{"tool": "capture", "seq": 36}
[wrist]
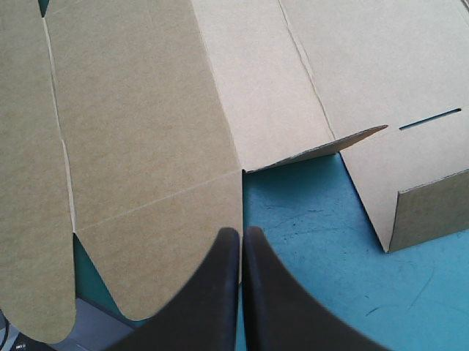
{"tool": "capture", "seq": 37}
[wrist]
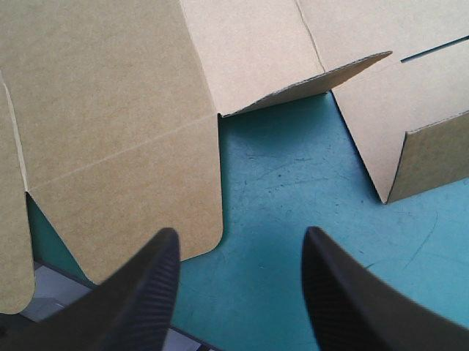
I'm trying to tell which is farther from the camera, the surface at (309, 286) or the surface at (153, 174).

The surface at (153, 174)

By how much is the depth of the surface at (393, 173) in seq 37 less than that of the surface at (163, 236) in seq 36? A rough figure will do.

0.06 m

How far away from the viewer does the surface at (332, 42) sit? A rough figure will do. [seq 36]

Approximately 0.39 m

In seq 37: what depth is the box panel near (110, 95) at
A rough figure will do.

Approximately 0.32 m

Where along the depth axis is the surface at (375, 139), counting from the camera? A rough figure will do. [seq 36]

Approximately 0.35 m

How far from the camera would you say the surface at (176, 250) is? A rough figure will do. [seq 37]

Approximately 0.12 m

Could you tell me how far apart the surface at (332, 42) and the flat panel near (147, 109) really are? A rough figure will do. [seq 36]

Approximately 0.21 m

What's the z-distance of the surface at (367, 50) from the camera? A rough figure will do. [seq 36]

Approximately 0.38 m

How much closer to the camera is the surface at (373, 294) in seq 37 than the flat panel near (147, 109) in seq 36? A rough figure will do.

0.31 m

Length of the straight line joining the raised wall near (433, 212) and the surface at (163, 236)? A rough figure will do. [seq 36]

Approximately 0.23 m

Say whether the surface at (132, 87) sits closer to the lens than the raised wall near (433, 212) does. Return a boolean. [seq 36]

False

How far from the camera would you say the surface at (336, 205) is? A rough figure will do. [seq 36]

Approximately 0.34 m

